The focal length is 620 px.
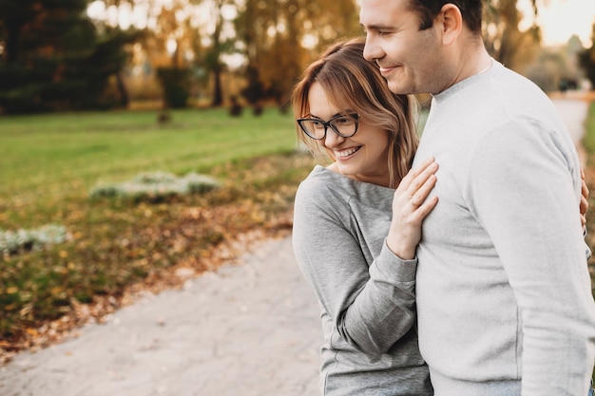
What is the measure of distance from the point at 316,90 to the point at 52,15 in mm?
37469

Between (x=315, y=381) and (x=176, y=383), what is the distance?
3.01 ft

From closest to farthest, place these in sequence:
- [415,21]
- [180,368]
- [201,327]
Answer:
[415,21] → [180,368] → [201,327]

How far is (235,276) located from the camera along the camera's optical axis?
643 centimetres

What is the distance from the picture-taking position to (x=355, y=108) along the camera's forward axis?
1.84m

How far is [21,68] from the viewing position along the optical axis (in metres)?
34.4

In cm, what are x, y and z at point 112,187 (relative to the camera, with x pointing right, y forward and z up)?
(-306, 1020, 17)

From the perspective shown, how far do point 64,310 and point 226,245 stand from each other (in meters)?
2.46

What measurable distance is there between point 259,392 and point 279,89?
108 feet

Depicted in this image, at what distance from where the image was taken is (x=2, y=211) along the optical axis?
9688 mm

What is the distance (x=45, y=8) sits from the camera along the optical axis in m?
34.8

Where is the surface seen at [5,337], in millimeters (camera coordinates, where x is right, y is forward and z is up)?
(-2339, 4934, -1118)

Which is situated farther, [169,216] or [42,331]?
[169,216]

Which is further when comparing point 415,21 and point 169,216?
point 169,216

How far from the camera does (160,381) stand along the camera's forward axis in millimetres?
4121

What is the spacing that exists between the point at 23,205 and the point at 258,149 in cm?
720

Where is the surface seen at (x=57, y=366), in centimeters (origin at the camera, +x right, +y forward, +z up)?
(-173, 444, -121)

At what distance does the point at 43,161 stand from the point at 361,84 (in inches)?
623

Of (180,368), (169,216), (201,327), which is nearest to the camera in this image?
(180,368)

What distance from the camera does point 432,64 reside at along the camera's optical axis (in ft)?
4.75

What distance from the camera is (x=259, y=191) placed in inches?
421

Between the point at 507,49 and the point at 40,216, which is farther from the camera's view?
the point at 507,49

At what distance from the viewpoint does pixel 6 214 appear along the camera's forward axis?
933 cm
